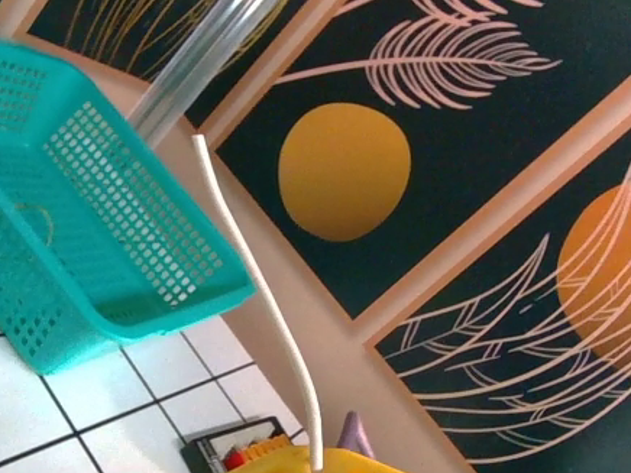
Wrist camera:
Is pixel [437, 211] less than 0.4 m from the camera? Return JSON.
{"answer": false}

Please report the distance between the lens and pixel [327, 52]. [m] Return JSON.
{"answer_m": 0.752}

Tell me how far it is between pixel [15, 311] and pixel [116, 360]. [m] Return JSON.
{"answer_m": 0.118}

